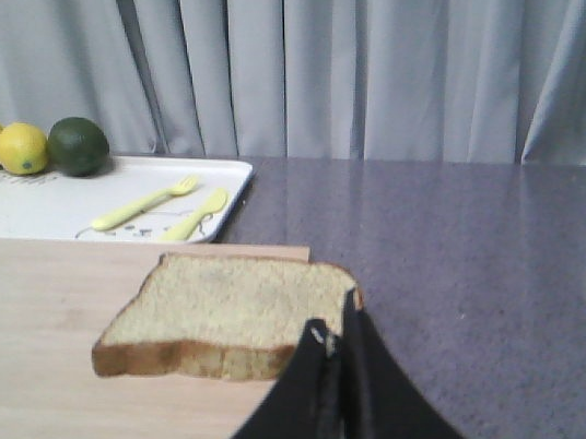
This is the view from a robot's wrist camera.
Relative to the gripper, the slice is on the left.
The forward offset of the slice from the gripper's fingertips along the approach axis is 18 centimeters.
